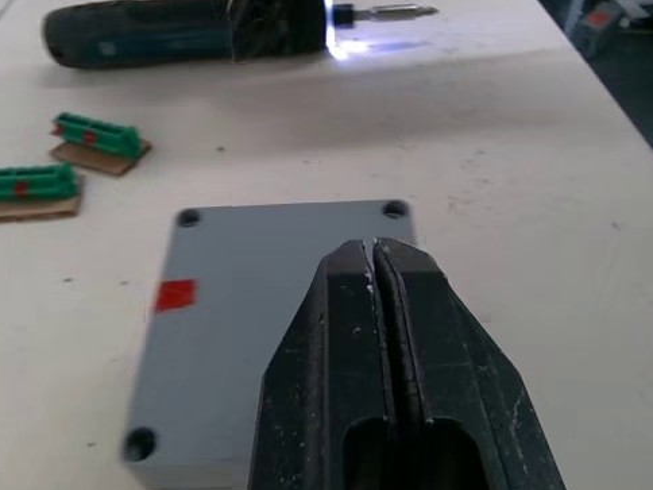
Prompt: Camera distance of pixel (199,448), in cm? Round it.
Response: 12cm

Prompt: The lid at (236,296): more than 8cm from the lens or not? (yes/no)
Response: Yes

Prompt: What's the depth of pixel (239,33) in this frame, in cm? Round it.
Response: 29cm

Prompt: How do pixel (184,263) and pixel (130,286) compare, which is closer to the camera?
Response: Pixel (184,263)

